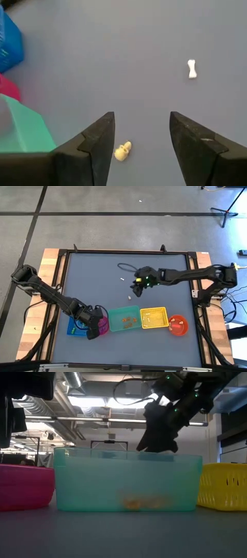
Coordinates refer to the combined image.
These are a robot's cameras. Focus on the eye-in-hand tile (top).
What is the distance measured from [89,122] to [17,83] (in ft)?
0.606

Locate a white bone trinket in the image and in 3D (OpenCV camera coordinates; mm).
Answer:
(192, 69), at (91, -31, 217)

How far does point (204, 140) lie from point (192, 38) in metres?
0.207

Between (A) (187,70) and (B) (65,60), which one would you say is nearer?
(A) (187,70)

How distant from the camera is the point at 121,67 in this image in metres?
0.260

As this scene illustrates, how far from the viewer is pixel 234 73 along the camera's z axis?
0.666 ft

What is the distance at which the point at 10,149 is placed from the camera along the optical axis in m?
0.270

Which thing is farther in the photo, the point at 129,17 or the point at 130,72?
the point at 129,17

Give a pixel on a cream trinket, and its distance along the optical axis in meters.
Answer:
(123,151), 0.201 meters

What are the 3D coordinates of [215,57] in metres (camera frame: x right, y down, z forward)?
(0.122, -0.047, 0.218)

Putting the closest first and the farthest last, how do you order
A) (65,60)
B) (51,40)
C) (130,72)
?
1. (130,72)
2. (65,60)
3. (51,40)

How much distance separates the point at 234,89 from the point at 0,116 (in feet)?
1.080

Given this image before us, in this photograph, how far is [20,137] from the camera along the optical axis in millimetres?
191

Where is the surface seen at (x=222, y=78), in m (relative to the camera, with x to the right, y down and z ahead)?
(0.124, -0.018, 0.205)

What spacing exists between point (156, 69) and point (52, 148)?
0.603 ft

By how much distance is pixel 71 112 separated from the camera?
259 mm

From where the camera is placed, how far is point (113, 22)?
30.0 centimetres

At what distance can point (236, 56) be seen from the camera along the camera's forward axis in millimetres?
209

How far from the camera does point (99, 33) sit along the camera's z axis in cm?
30.1
